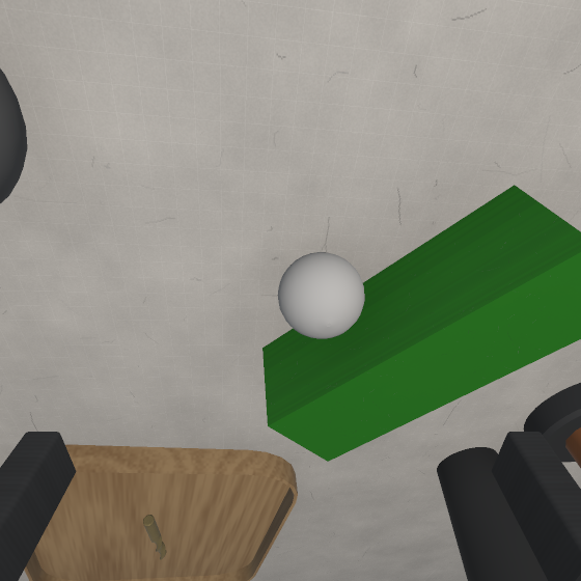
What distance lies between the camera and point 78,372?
0.219m

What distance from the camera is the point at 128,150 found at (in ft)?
0.480

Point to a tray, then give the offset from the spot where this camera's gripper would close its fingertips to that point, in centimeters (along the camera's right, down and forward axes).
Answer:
[181,506], offset (-9.4, 14.7, 23.4)

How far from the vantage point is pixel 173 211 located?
164 millimetres

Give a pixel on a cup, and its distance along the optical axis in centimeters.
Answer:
(485, 520), 28.2 centimeters

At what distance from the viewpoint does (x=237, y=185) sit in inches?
6.27

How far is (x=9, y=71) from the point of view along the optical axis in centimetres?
12.7

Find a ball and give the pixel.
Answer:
[321,295]

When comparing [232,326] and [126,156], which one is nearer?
[126,156]

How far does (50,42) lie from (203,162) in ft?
0.196

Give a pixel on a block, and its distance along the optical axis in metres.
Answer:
(433, 328), 0.155 metres

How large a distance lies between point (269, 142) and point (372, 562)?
1.799ft

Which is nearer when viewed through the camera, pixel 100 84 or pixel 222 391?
pixel 100 84

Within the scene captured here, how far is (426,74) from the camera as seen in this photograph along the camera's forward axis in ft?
0.462

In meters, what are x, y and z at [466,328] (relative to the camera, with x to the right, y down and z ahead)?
(0.071, 0.015, 0.154)

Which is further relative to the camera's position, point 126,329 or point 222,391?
point 222,391

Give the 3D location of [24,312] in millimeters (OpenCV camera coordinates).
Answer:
(-132, 11, 188)

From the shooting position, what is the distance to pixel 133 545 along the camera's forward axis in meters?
0.370

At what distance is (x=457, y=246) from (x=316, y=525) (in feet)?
1.148

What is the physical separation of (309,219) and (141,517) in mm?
316

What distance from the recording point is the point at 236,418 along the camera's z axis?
0.862 feet
